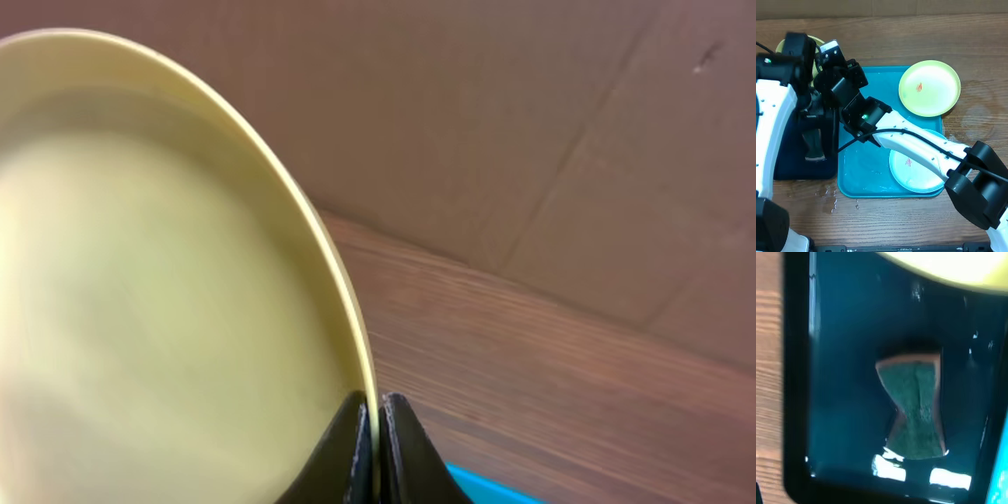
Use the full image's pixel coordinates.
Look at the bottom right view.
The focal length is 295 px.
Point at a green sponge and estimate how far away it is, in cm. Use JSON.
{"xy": [913, 406], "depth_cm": 25.2}
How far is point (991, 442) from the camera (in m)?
0.26
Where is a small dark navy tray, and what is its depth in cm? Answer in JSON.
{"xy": [832, 411], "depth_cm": 28.6}
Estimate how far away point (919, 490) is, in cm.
29.7
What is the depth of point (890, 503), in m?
0.30
